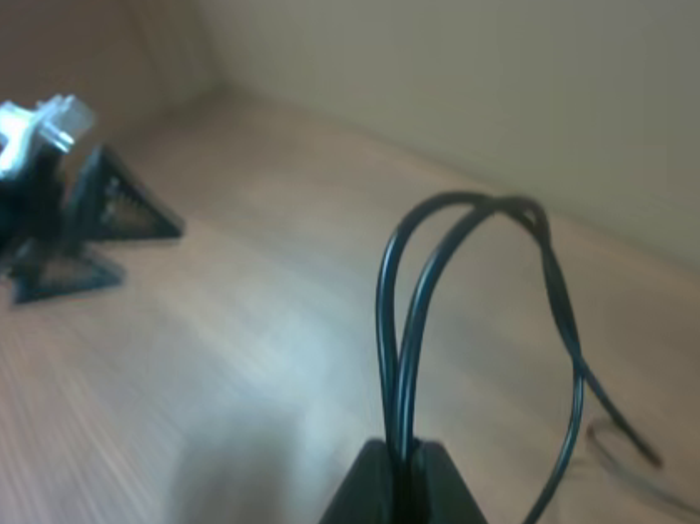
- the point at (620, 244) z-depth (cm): 58.3
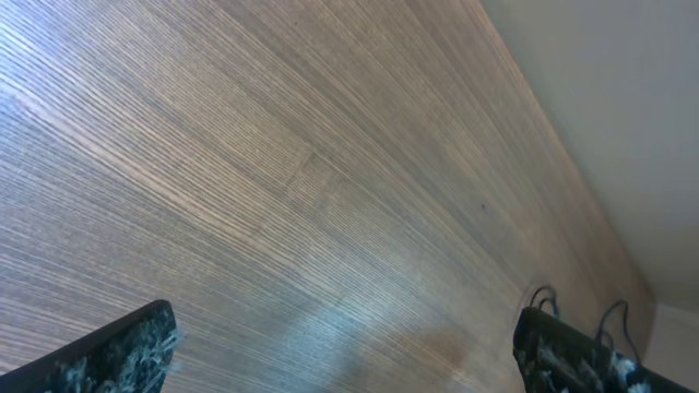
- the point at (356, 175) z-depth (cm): 32.9
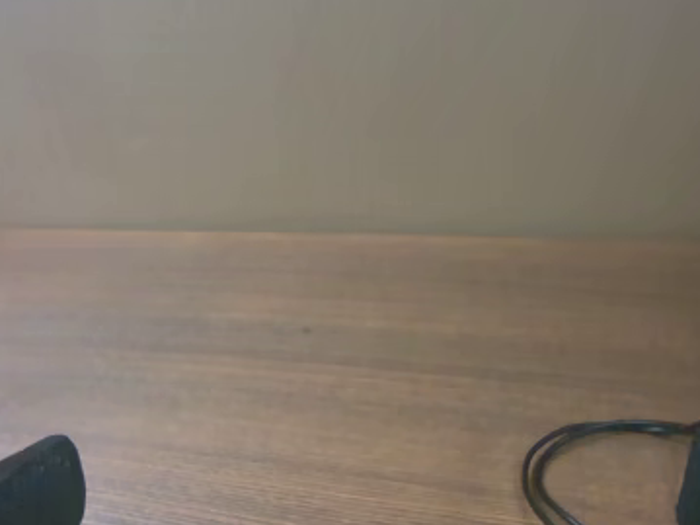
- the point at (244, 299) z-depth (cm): 57.0
